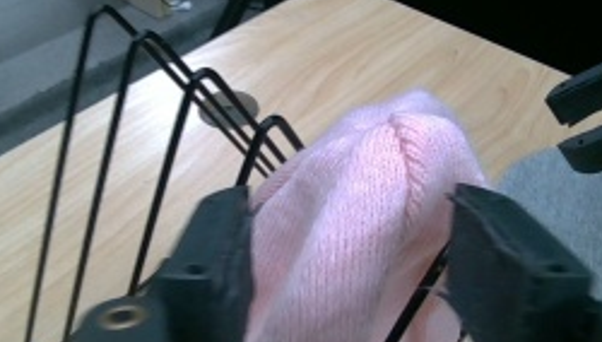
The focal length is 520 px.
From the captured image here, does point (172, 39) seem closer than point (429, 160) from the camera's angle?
No

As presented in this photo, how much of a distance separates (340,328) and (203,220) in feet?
0.134

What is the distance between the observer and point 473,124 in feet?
1.418

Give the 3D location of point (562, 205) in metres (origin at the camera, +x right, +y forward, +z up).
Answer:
(0.183, 0.364, -0.025)

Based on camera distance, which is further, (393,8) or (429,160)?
(393,8)

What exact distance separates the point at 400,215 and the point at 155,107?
1.184 feet

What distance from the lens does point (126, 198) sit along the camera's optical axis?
35.8 centimetres

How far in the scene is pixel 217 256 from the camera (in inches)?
3.06

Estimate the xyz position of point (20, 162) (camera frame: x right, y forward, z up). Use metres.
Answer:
(-0.205, 0.378, 0.006)

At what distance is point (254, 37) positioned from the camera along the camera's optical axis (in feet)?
1.663

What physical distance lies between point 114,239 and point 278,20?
0.293m

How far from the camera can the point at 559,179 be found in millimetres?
380

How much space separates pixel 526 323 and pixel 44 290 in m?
0.302

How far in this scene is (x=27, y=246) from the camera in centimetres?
32.7

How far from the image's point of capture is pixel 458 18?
1.344 metres

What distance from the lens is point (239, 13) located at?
1411mm

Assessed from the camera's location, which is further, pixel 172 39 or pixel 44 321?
pixel 172 39
